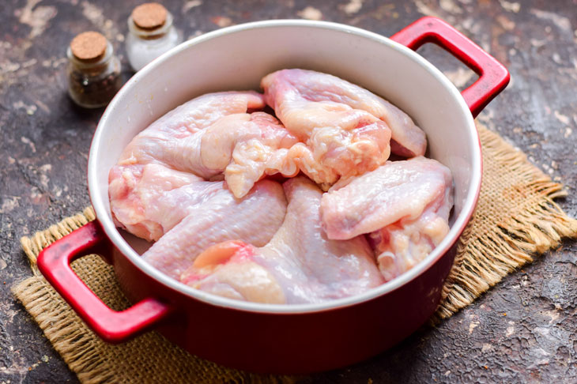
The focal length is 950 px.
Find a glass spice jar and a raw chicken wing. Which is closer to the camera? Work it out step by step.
Glass spice jar: pixel (92, 70), depth ≈ 66.3 cm
Raw chicken wing: pixel (288, 259), depth ≈ 50.6 cm
Compare the depths: 50.6 < 66.3
Answer: raw chicken wing
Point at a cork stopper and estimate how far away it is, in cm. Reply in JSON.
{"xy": [88, 47], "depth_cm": 65.1}
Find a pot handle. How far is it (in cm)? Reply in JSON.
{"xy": [88, 298], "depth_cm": 47.8}
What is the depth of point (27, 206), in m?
0.620
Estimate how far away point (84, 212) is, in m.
0.613
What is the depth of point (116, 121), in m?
0.545
